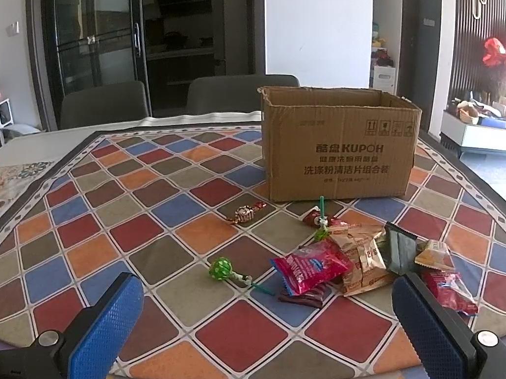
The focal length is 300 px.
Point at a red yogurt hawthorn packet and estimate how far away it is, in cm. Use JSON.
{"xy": [321, 262], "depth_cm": 30.0}
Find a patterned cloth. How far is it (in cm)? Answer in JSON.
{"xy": [144, 202], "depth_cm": 47.3}
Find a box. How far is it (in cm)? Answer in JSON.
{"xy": [329, 142], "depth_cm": 41.2}
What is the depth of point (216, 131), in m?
0.773
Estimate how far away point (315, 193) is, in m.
0.456
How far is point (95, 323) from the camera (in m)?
0.070
